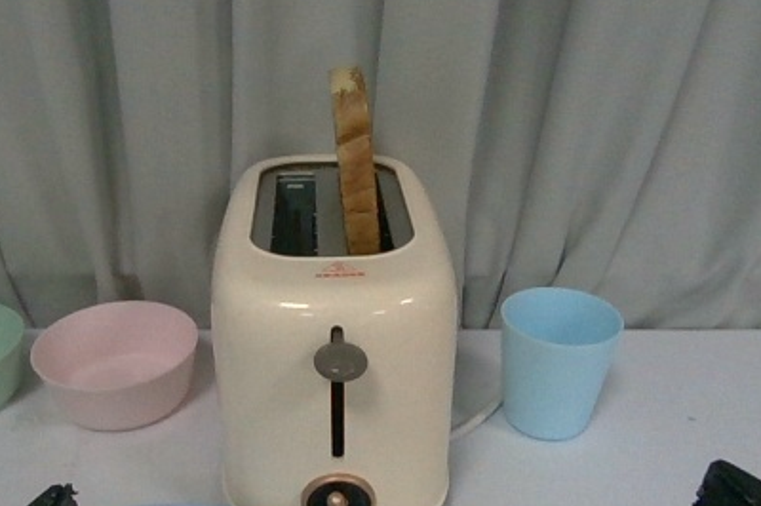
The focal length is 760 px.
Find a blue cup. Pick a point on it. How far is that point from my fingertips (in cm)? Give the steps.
Where the fingertips would meet: pixel (353, 489), depth ≈ 10.0 cm
Blue cup: pixel (541, 406), depth ≈ 49.2 cm
Ahead = object depth − fingertip depth = 49.2 − 10.0 = 39.2 cm
Right of the fingertips ≈ 15.3 cm
Down from the fingertips ≈ 3.4 cm
Distance = √(ahead² + right² + down²) = √(39.2² + 15.3² + 3.4²) = 42.2 cm
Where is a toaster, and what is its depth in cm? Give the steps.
Location: (333, 343)
Opposite edges: (214, 346), (455, 346)
Size in the image = 455 − 214 = 241 px
Actual size ≈ 12.3 cm
Distance = focal length × actual size / size in the image = 760 × 12.3 / 241 = 38.8 cm
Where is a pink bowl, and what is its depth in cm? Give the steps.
Location: (113, 362)
Opposite edges: (33, 366), (193, 366)
Size in the image = 193 − 33 = 160 px
Actual size ≈ 11.3 cm
Distance = focal length × actual size / size in the image = 760 × 11.3 / 160 = 53.7 cm
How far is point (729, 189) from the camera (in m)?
0.548
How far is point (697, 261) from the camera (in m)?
0.575
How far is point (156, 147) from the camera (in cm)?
52.1
